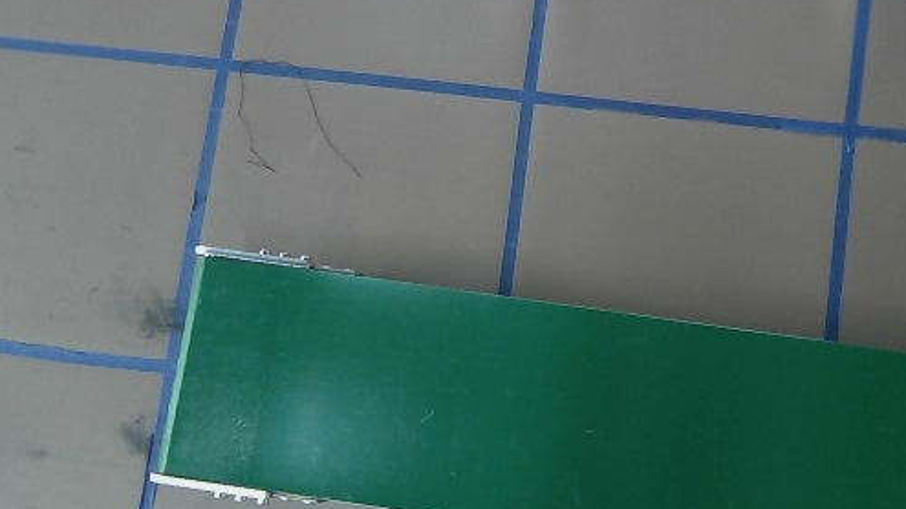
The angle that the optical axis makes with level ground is 77°.
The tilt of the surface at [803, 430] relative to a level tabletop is 0°.
